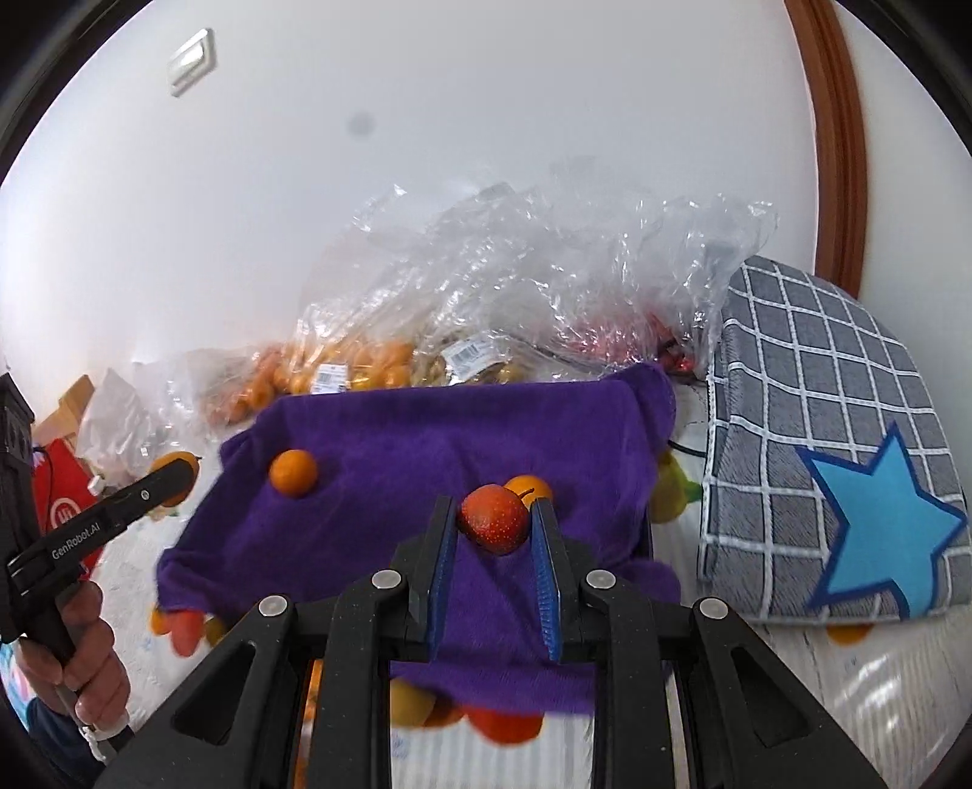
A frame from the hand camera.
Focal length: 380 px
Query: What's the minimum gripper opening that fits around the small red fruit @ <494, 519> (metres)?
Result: About 0.023 m, judging by the image.
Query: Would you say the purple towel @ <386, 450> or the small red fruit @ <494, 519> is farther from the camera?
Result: Looks like the purple towel.
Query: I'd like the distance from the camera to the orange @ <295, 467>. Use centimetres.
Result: The orange @ <295, 467> sits about 26.5 cm away.
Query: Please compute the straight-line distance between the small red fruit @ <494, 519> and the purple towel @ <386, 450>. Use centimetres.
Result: approx 21.2 cm
